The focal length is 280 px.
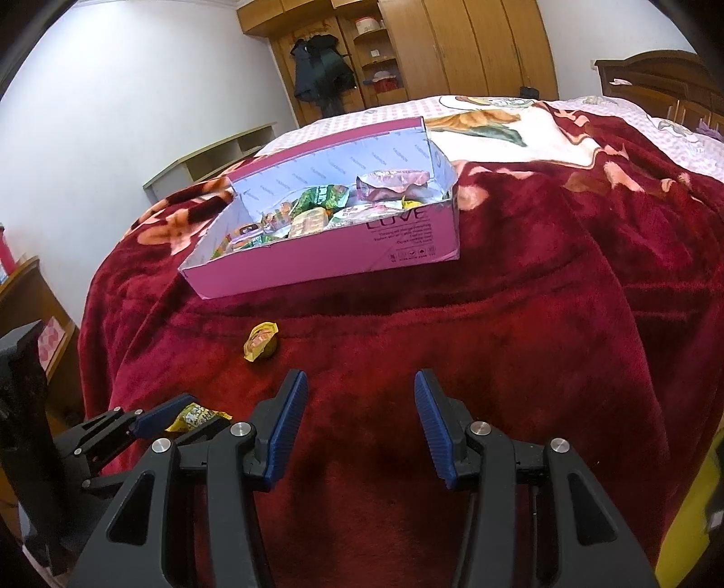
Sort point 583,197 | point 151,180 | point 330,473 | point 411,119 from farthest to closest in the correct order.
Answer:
point 151,180 > point 411,119 > point 583,197 > point 330,473

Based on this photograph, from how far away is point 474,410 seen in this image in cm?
11.9

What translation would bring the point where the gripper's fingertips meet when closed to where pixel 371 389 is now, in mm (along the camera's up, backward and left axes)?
(-12, -24, -4)

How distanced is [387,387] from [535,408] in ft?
0.264

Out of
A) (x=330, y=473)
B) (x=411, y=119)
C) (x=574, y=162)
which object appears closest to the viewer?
(x=330, y=473)

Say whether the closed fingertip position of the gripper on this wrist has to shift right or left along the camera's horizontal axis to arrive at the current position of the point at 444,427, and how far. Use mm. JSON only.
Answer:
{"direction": "right", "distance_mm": 24}

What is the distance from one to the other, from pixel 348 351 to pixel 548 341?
0.125 m

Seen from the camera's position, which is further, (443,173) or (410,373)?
(443,173)

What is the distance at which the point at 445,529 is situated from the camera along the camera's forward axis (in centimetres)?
8.5

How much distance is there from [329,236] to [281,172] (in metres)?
0.194

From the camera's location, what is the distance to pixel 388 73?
7.211 ft

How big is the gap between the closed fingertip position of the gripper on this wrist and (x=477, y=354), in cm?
6.3

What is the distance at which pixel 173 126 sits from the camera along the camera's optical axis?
1296mm

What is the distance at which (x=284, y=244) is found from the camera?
20.9 centimetres

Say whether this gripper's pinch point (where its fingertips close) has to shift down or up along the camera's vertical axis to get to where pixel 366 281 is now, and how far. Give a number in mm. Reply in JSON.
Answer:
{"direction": "up", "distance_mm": 55}

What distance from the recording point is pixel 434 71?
6.185 ft

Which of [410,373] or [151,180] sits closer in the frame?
[410,373]

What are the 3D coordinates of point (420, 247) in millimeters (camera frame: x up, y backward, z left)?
(43, -203, -43)

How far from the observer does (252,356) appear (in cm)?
19.4

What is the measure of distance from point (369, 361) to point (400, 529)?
0.338ft

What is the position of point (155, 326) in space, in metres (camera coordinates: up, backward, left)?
(-0.026, -0.258, 0.240)

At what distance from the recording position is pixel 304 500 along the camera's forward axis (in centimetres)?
11.1

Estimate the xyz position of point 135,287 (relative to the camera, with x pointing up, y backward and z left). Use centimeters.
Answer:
(2.5, -30.4, 33.1)

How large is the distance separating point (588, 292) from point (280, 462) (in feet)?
0.553

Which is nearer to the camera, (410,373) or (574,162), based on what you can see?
(410,373)

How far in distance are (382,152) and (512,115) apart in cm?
53.7

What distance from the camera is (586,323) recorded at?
11.1cm
